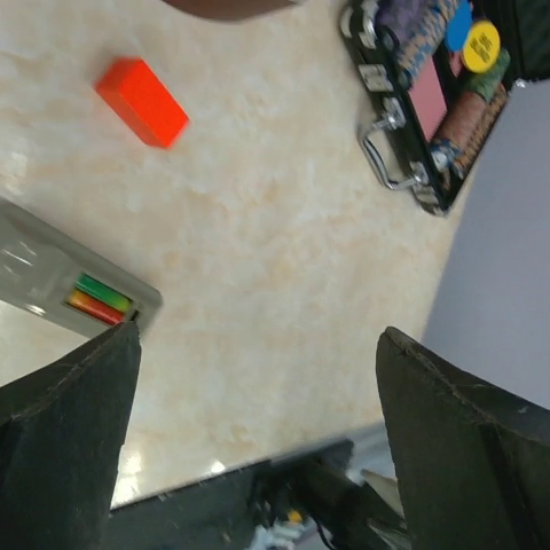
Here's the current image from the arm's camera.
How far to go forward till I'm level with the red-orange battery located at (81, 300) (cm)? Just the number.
10.1
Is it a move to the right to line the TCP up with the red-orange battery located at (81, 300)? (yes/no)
no
